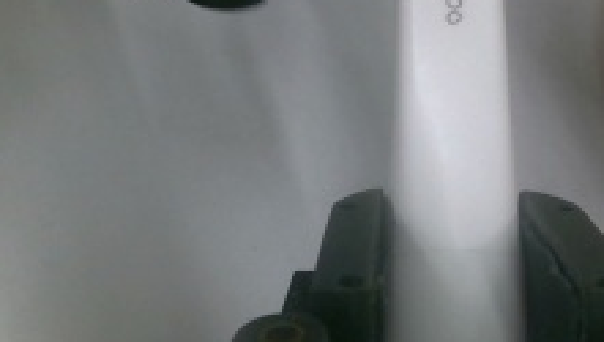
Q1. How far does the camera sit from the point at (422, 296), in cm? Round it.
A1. 8 cm.

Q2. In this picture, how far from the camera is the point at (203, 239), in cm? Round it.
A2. 17 cm.

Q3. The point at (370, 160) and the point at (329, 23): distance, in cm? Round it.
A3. 5 cm.

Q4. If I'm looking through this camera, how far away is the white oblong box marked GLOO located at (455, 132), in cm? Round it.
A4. 8 cm.

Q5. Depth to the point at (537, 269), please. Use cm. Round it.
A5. 7 cm.

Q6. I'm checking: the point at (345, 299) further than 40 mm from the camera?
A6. Yes.

